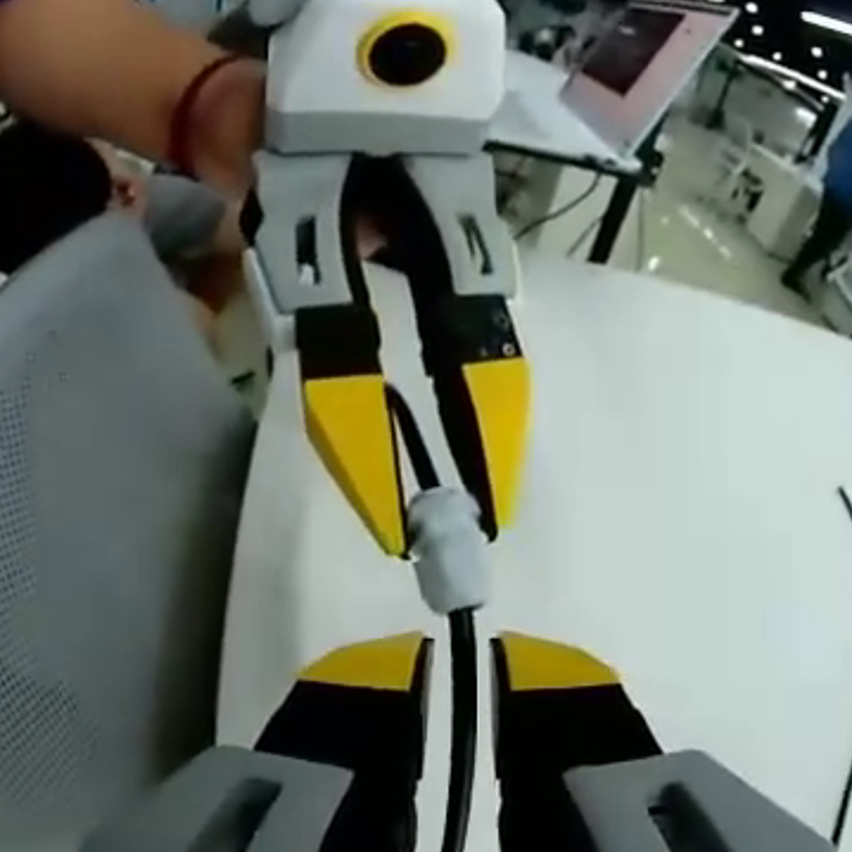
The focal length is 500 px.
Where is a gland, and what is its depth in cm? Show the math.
Position in the image: (447, 551)
Opposite edges: (408, 553), (486, 546)
Apparent size = √((486 - 408)² + (553 - 546)²) = 78 px
Physical size ≈ 2.0 cm
Distance = focal length · physical size / apparent size = 500 · 2.0 / 78 = 12.8 cm
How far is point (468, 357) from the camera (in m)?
0.148
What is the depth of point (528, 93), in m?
0.735
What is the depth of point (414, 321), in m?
0.461
